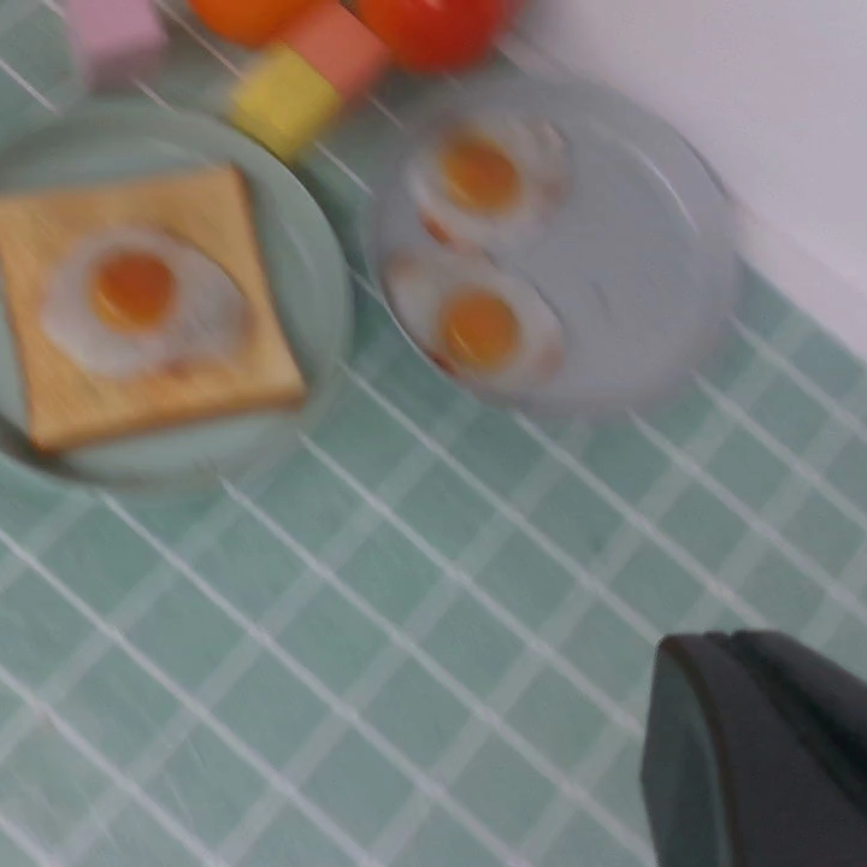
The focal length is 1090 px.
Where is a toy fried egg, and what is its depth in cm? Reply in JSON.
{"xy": [142, 302], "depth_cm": 46.1}
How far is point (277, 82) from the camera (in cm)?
49.9
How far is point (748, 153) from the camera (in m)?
0.539
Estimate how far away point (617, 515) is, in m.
0.508
